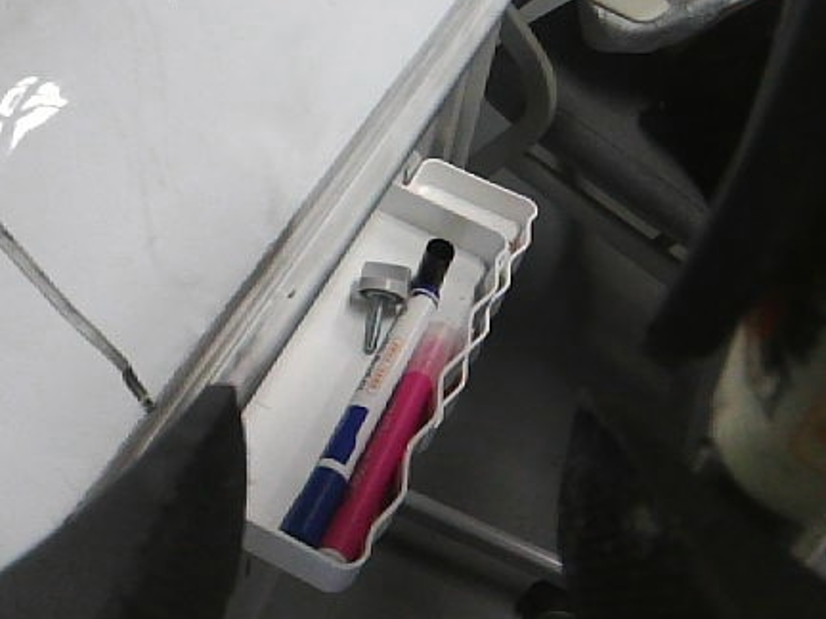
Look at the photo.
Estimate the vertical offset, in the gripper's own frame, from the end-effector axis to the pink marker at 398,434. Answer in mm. Down: 179 mm
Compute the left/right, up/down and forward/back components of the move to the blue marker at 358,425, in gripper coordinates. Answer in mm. Left: 21 mm, down: 175 mm, forward: 258 mm
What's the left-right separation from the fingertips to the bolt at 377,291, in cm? Left: 1.4 cm
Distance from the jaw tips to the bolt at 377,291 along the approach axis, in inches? 12.8 in
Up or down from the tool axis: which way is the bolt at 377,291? Down
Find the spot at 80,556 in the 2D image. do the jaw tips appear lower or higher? Higher
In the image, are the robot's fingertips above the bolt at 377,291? Nope
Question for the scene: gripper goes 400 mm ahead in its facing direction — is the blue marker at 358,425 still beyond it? Nope
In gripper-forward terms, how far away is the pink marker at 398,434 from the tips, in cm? 25.8 cm
